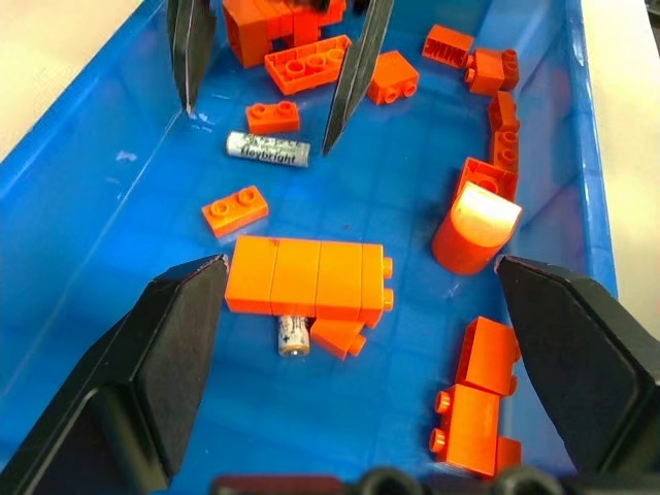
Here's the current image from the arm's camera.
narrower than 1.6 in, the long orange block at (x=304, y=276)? yes
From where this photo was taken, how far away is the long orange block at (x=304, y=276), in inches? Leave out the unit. 6.6
